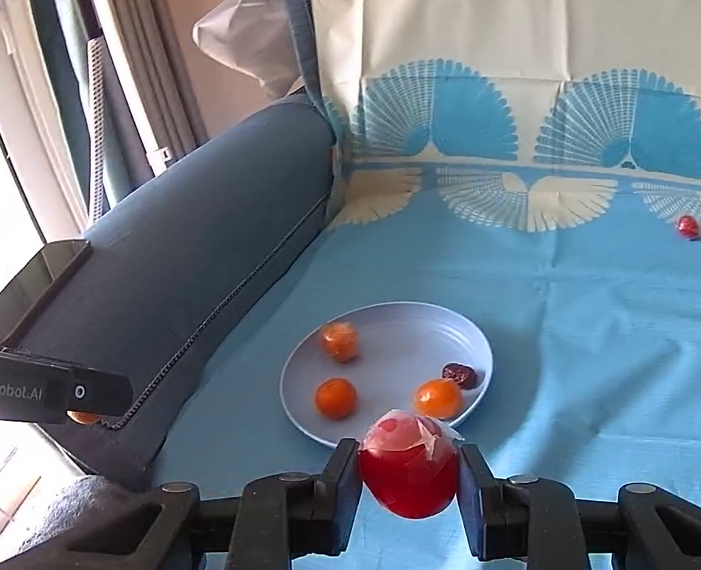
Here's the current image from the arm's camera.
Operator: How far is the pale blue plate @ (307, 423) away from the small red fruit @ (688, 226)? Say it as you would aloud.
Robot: fifty-one centimetres
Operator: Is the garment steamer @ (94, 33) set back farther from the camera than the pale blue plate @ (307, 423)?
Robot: yes
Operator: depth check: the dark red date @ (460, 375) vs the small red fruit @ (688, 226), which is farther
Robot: the small red fruit
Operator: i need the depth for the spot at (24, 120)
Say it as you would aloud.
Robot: one hundred five centimetres
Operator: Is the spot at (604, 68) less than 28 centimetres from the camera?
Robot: no
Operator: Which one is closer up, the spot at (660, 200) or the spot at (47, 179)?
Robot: the spot at (660, 200)
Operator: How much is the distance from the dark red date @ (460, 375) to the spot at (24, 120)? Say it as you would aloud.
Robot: one hundred seventeen centimetres
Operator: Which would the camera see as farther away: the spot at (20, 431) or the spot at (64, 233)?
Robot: the spot at (64, 233)
